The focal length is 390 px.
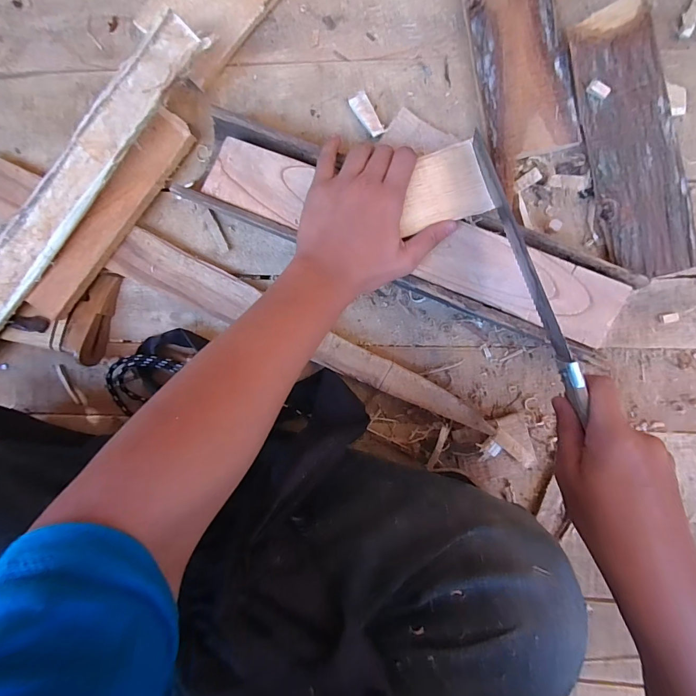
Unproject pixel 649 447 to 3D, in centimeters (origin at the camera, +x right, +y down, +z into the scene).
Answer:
(19.3, 6.3, 25.7)

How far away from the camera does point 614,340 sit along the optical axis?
1.303ft

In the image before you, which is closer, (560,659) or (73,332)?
(560,659)

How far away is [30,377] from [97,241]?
189 mm

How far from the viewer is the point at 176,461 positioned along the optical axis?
198mm

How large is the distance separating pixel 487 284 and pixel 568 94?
0.660 feet

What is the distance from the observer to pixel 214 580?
24.9cm

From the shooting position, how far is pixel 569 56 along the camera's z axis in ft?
1.14

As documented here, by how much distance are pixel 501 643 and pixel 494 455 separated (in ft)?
0.63

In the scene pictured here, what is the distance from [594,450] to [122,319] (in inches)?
18.18

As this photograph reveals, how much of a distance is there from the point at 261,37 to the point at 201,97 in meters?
0.09

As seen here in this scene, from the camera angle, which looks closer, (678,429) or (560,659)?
(560,659)

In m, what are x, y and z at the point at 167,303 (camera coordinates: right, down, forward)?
(-0.198, -0.050, 0.420)

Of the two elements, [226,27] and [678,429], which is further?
[678,429]

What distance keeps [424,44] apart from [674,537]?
1.503 feet

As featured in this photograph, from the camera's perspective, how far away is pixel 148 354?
1.348 feet

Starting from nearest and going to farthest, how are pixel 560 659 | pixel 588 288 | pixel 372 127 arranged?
pixel 560 659, pixel 588 288, pixel 372 127

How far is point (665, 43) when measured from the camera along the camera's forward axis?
365mm

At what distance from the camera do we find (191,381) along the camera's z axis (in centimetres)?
22.6

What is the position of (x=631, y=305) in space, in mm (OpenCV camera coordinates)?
(283, -44, 392)

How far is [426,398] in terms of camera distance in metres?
0.39

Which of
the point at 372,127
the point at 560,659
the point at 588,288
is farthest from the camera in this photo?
the point at 372,127

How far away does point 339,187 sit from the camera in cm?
30.8
